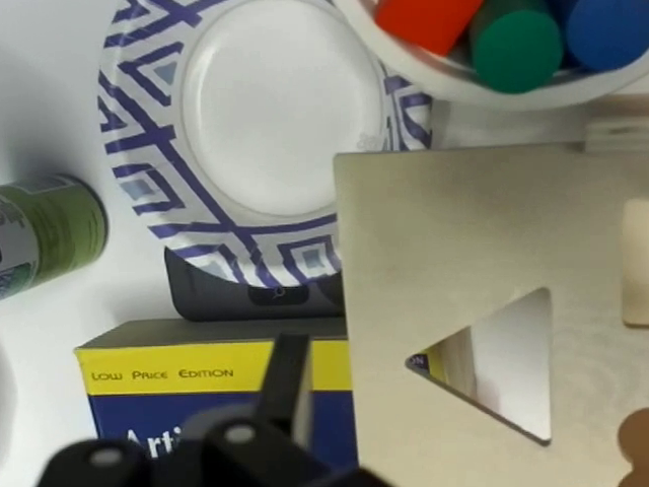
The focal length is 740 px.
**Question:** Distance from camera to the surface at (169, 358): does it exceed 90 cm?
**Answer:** No.

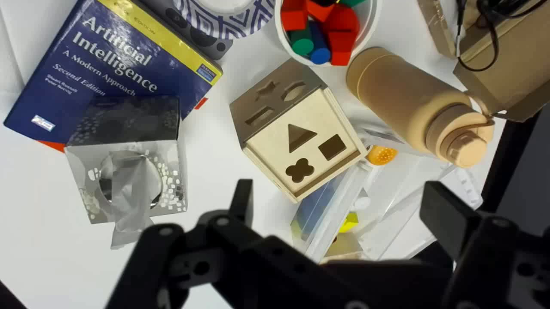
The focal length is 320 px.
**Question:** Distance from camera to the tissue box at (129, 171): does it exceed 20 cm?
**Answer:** Yes.

